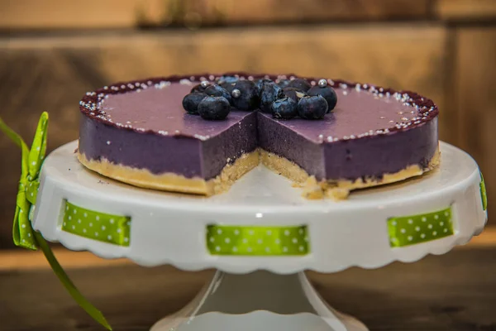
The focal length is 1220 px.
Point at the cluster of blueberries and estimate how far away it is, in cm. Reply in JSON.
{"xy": [260, 98], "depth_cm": 70.5}
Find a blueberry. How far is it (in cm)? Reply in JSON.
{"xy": [214, 107], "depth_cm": 67.5}
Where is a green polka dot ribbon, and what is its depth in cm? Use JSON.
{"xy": [258, 240], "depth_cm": 59.0}
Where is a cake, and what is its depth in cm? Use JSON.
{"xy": [256, 132], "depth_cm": 71.4}
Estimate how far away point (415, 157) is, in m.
0.655
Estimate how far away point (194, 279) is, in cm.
86.1
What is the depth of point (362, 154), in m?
0.634
